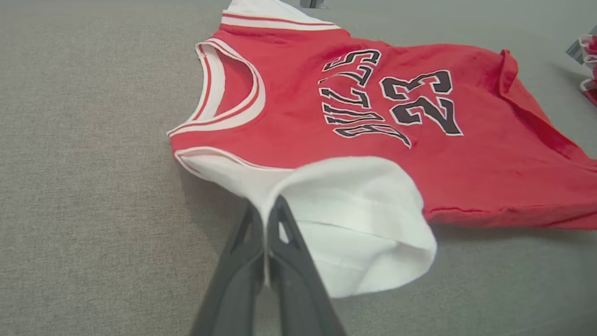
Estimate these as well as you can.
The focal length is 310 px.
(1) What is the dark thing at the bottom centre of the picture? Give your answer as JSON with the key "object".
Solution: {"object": "gripper fingers"}
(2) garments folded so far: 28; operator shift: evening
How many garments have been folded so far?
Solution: 28 garments
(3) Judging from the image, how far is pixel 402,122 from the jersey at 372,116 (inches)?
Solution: 1.2
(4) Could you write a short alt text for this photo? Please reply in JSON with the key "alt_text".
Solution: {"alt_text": "A gripper holding white fabric at the edge of a red sleeveless top spread on a grey surface"}
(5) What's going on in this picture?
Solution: A dark gripper is pinching white fabric by a red Bulls jersey with the number 23, which is laid out on a grey surface.
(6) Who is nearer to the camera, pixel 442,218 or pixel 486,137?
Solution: pixel 442,218
